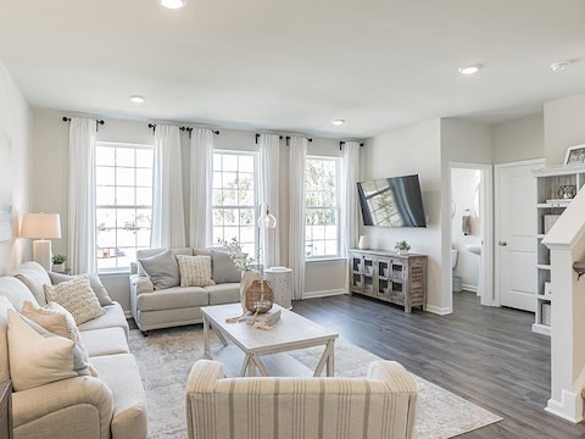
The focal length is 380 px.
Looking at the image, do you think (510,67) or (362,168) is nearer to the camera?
(510,67)

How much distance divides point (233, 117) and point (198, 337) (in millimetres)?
2778

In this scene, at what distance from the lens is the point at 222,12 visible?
2.39 meters

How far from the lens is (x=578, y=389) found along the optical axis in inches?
107

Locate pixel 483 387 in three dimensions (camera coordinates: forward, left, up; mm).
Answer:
(3120, -1455, -1292)

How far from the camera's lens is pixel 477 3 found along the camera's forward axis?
2.46m

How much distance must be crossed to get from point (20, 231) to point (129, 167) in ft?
5.85

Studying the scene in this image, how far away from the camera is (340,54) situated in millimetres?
3118

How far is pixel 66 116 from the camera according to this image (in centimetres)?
451

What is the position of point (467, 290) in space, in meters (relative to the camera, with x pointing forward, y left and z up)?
(7.01, -3.01, -1.24)

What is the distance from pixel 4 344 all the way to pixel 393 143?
562 cm

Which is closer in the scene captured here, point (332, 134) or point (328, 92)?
point (328, 92)

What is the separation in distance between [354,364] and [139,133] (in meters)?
3.87

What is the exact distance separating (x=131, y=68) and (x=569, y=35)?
340cm

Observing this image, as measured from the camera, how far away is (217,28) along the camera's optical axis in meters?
2.59

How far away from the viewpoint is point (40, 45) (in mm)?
2698

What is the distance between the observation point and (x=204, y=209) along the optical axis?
5.25 meters

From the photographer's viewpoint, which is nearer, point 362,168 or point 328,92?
point 328,92

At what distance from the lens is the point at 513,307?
5.66m

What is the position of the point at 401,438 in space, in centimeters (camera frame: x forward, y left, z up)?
(113, -31, -62)

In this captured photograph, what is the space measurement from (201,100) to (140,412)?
10.9 ft

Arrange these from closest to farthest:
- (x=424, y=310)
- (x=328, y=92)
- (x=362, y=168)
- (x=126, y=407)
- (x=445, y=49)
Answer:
(x=126, y=407) < (x=445, y=49) < (x=328, y=92) < (x=424, y=310) < (x=362, y=168)

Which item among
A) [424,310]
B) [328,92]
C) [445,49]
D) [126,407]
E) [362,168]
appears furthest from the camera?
[362,168]
